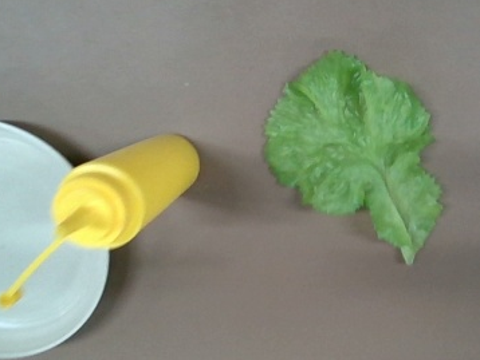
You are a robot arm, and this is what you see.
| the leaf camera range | 38.8 cm |
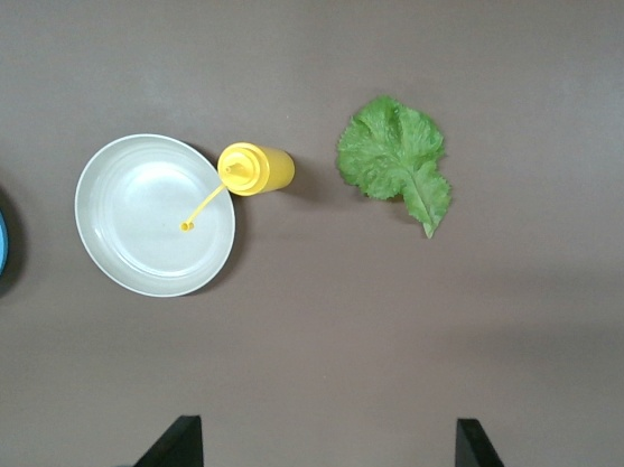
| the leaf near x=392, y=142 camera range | 50.9 cm |
